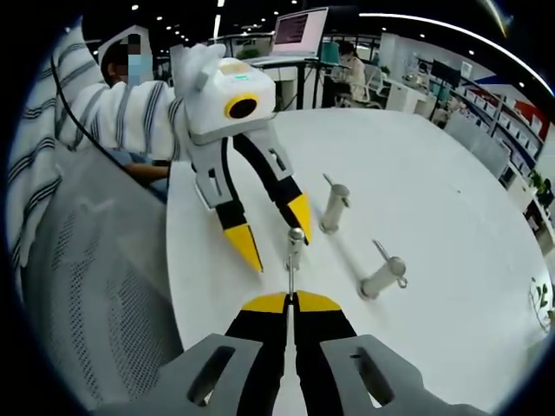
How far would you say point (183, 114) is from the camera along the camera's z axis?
0.14 m

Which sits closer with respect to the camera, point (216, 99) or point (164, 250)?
point (216, 99)

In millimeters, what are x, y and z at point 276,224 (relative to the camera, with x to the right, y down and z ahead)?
(-13, 17, 233)

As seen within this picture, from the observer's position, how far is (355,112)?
0.56 meters

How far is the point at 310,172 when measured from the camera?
30.4 centimetres

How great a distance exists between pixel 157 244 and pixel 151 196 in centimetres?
8.8

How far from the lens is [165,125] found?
0.17m

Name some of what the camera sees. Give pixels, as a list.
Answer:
- held cotter pin (291, 280)

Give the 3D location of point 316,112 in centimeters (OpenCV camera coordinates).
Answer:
(9.3, -31.4, 51.6)

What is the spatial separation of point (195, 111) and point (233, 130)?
4.3 centimetres

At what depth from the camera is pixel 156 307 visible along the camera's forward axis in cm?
15.3

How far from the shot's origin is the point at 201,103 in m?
0.10

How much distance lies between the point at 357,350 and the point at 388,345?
14.7 cm

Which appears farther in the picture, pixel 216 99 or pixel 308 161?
pixel 308 161

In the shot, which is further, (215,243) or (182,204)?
(182,204)

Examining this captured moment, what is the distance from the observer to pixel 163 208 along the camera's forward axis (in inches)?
9.77

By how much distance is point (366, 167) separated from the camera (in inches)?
12.76

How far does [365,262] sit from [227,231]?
15.8 centimetres
